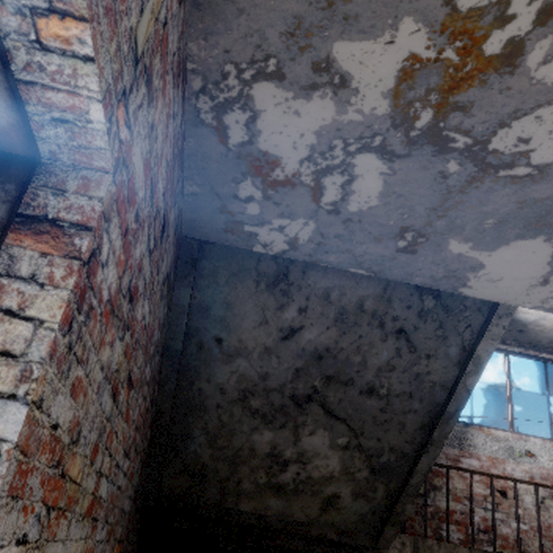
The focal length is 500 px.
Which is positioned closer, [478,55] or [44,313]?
[44,313]

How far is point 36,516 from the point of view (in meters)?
1.25

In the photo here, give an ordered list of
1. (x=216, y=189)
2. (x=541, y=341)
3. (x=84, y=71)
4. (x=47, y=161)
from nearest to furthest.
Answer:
(x=84, y=71)
(x=47, y=161)
(x=216, y=189)
(x=541, y=341)

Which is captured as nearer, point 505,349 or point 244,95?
point 244,95

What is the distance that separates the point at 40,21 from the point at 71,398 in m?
0.95

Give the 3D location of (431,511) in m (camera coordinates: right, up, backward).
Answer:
(2.06, -3.19, -6.76)

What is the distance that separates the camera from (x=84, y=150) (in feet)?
4.35

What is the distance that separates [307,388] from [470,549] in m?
2.73

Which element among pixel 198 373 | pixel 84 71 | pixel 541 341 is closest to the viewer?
pixel 84 71

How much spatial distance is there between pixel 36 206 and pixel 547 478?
8.09 meters

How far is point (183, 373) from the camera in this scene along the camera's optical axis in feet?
13.1

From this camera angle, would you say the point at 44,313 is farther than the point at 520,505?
No

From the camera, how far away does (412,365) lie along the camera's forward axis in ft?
13.0

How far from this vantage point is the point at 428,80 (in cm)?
221

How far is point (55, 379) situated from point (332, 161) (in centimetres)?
188

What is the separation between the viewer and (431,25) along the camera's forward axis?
2.01 metres

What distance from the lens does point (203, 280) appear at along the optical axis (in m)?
3.67

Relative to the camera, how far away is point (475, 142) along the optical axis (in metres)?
2.46

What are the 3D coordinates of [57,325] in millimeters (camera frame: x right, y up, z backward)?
(-523, -120, -1149)

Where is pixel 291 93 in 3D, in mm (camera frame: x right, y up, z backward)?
(54, 814, -2340)

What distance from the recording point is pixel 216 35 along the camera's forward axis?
213cm

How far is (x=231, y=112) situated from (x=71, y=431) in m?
1.66

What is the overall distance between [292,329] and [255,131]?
1722mm
